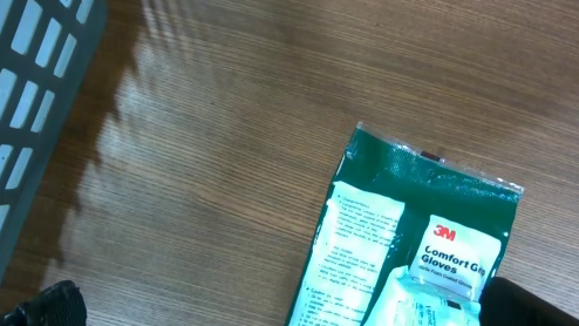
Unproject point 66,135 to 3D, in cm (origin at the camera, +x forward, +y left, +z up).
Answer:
(27.9, 16.6, 2.0)

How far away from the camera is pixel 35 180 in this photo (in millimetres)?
262

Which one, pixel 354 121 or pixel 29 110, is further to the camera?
pixel 354 121

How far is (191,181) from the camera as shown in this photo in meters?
0.281

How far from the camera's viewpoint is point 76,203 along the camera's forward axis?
275mm

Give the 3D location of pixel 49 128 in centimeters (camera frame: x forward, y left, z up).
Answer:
(25.2, 16.1, 2.3)

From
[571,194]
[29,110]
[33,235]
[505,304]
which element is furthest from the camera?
[571,194]

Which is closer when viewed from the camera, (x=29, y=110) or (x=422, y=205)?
(x=29, y=110)

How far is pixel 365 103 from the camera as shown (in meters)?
0.292

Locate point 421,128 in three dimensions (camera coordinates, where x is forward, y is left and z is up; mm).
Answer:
(293, -101, 26)

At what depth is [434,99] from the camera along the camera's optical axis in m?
0.296

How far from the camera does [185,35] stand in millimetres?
290

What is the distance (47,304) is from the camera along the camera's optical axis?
79 mm

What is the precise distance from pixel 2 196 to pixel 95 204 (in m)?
0.065

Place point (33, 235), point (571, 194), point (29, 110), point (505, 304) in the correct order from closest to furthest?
point (505, 304), point (29, 110), point (33, 235), point (571, 194)

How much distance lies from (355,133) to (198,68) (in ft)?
0.420

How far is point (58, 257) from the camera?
0.892 feet

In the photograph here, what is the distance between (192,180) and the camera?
11.06 inches

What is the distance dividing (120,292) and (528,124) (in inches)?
13.16

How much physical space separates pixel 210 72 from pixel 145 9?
70 mm

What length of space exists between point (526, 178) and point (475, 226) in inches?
2.44
